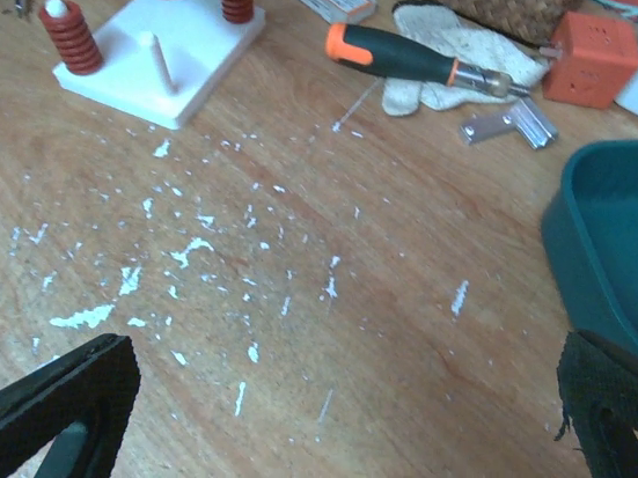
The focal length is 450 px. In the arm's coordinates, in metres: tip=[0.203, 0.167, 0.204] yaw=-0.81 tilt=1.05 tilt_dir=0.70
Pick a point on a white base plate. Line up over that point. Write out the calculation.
White base plate: at (202, 44)
Where the gripper would land: (316, 439)
Offset right in the image: about -0.118 m
Offset up in the image: about 0.313 m
Image right, in the arm's axes = (cos(yaw), sin(yaw)) = (cos(-0.81), sin(-0.81)) = (0.689, -0.724)
Image up, in the arm's axes = (-sin(yaw), cos(yaw)) = (0.724, 0.689)
Move = offset right * image right + offset up * image up = -0.118 * (0.689, -0.724) + 0.313 * (0.724, 0.689) = (0.145, 0.301) m
Goal = tip + move = (0.203, 0.167) + (0.145, 0.301) = (0.348, 0.468) m
Length of the move = sqrt(0.145^2 + 0.301^2) = 0.334 m
Lined up already (within 0.02 m)? 0.334 >= 0.02, so no
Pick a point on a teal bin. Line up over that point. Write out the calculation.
Teal bin: at (629, 229)
Where the gripper would land: (316, 439)
Offset right in the image: about 0.240 m
Offset up in the image: about 0.149 m
Image right, in the arm's axes = (cos(yaw), sin(yaw)) = (cos(-0.81), sin(-0.81)) = (0.689, -0.724)
Image up, in the arm's axes = (-sin(yaw), cos(yaw)) = (0.724, 0.689)
Move = offset right * image right + offset up * image up = 0.240 * (0.689, -0.724) + 0.149 * (0.724, 0.689) = (0.273, -0.071) m
Goal = tip + move = (0.203, 0.167) + (0.273, -0.071) = (0.476, 0.096) m
Length of the move = sqrt(0.273^2 + (-0.071)^2) = 0.282 m
Lined up already (within 0.02 m)? 0.282 >= 0.02, so no
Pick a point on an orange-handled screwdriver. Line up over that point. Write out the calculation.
Orange-handled screwdriver: at (376, 52)
Where the gripper would land: (316, 439)
Offset right in the image: about 0.038 m
Offset up in the image: about 0.295 m
Image right, in the arm's axes = (cos(yaw), sin(yaw)) = (cos(-0.81), sin(-0.81)) = (0.689, -0.724)
Image up, in the arm's axes = (-sin(yaw), cos(yaw)) = (0.724, 0.689)
Move = offset right * image right + offset up * image up = 0.038 * (0.689, -0.724) + 0.295 * (0.724, 0.689) = (0.240, 0.176) m
Goal = tip + move = (0.203, 0.167) + (0.240, 0.176) = (0.443, 0.343) m
Length of the move = sqrt(0.240^2 + 0.176^2) = 0.298 m
Lined up already (within 0.02 m)? 0.298 >= 0.02, so no
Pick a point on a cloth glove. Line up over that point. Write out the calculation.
Cloth glove: at (433, 26)
Where the gripper would land: (316, 439)
Offset right in the image: about 0.102 m
Offset up in the image: about 0.372 m
Image right, in the arm's axes = (cos(yaw), sin(yaw)) = (cos(-0.81), sin(-0.81)) = (0.689, -0.724)
Image up, in the arm's axes = (-sin(yaw), cos(yaw)) = (0.724, 0.689)
Move = offset right * image right + offset up * image up = 0.102 * (0.689, -0.724) + 0.372 * (0.724, 0.689) = (0.340, 0.182) m
Goal = tip + move = (0.203, 0.167) + (0.340, 0.182) = (0.543, 0.349) m
Length of the move = sqrt(0.340^2 + 0.182^2) = 0.386 m
Lined up already (within 0.02 m)? 0.386 >= 0.02, so no
